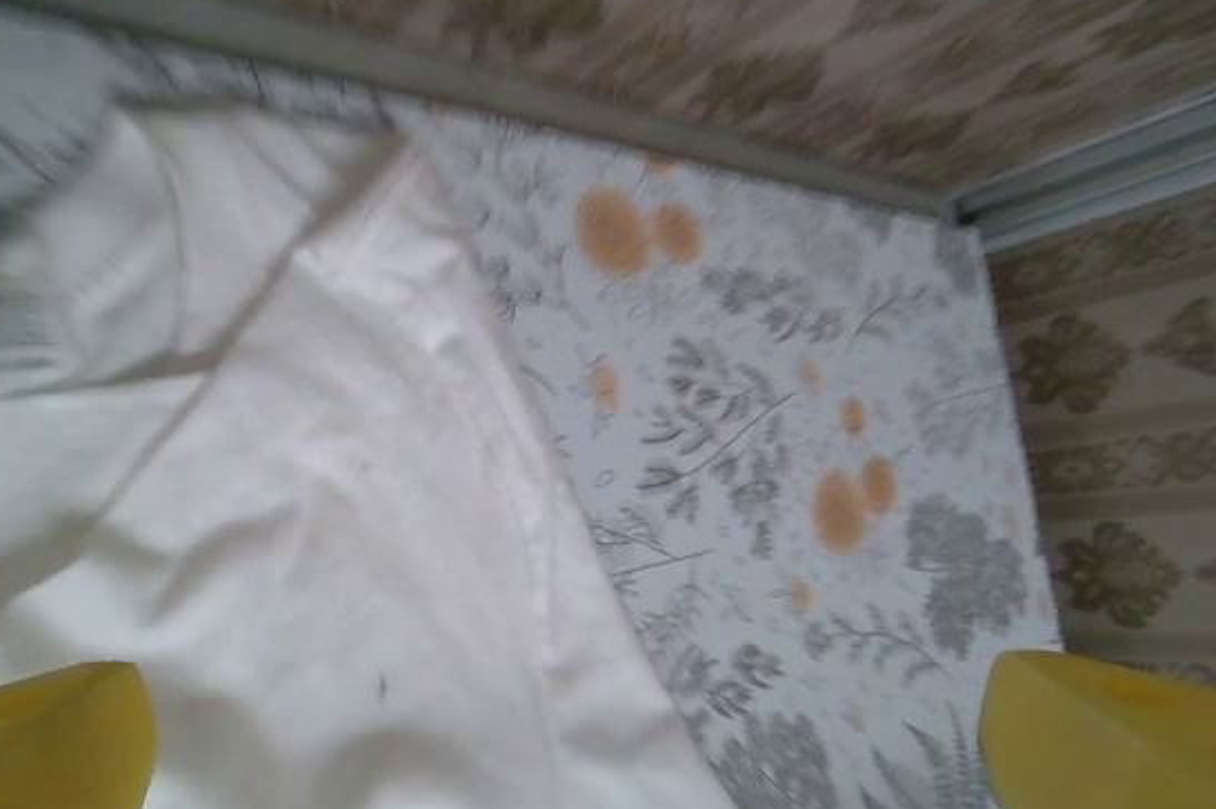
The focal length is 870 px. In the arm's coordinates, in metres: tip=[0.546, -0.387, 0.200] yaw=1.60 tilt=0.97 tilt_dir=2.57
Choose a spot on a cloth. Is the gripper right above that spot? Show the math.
Cloth: pixel (276, 512)
Where the gripper would land: (138, 670)
Gap right in the image ~ 0.032 m
Gap up in the image ~ 0.044 m
Image right, in the arm's axes = (cos(yaw), sin(yaw)) = (cos(1.60), sin(1.60)) = (-0.029, 1.000)
Image up, in the arm's axes = (-sin(yaw), cos(yaw)) = (-1.000, -0.029)
Move = gap right * image right + gap up * image up = 0.032 * (-0.029, 1.000) + 0.044 * (-1.000, -0.029) = (-0.045, 0.031) m
New position = tip + move = (0.546, -0.387) + (-0.045, 0.031) = (0.501, -0.356) m
Length of the move = sqrt((-0.045)**2 + 0.031**2) = 0.055 m
Lined up (within 0.02 m)? 0.055 >= 0.02, so no
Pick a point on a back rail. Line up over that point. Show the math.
Back rail: pixel (499, 78)
Where the gripper would land: (138, 670)
Gap right in the image ~ 0.112 m
Gap up in the image ~ 0.229 m
Image right, in the arm's axes = (cos(yaw), sin(yaw)) = (cos(1.60), sin(1.60)) = (-0.029, 1.000)
Image up, in the arm's axes = (-sin(yaw), cos(yaw)) = (-1.000, -0.029)
Move = gap right * image right + gap up * image up = 0.112 * (-0.029, 1.000) + 0.229 * (-1.000, -0.029) = (-0.232, 0.105) m
New position = tip + move = (0.546, -0.387) + (-0.232, 0.105) = (0.314, -0.282) m
Length of the move = sqrt((-0.232)**2 + 0.105**2) = 0.255 m
Already lined up (within 0.02 m)? 0.255 >= 0.02, so no
